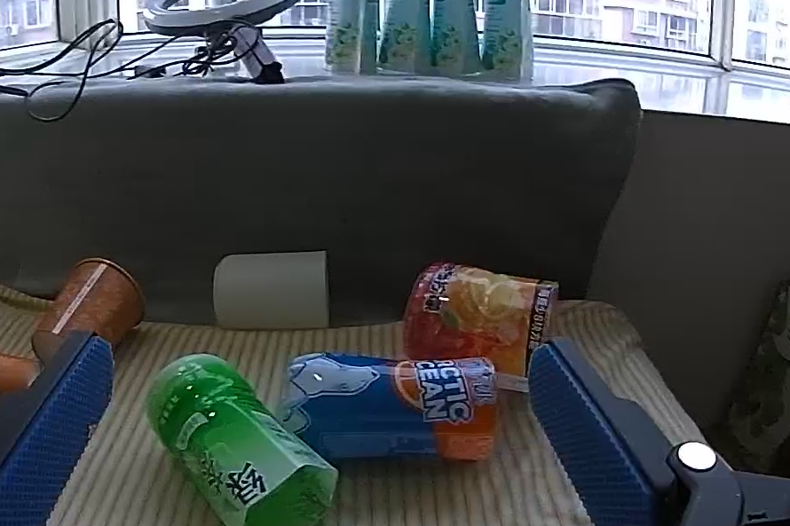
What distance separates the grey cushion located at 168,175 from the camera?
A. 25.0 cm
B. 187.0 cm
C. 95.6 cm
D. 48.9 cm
D.
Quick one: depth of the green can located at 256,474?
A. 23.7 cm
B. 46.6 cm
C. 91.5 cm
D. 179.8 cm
A.
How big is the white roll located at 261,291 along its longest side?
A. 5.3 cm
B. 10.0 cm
B.
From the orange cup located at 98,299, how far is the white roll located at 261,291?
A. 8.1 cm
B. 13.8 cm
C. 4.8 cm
B.
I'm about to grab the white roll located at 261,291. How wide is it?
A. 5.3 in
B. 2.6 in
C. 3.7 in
B.
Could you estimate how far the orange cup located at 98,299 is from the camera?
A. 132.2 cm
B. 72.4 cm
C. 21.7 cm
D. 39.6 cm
D.
